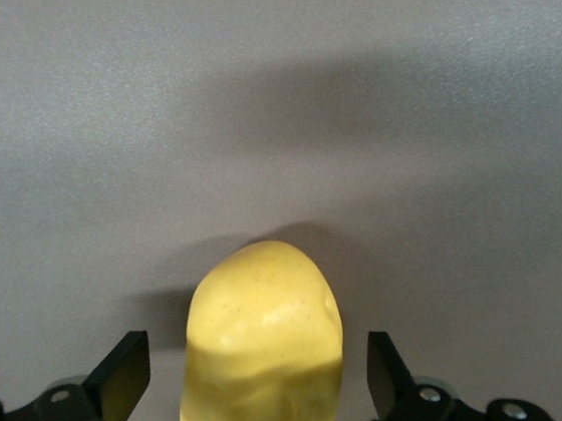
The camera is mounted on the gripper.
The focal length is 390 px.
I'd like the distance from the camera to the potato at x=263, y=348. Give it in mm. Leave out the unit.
124
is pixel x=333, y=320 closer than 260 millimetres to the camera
yes
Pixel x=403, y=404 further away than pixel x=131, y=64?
no
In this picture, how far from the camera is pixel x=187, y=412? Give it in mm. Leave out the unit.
132
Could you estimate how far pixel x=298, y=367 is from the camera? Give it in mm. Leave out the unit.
128
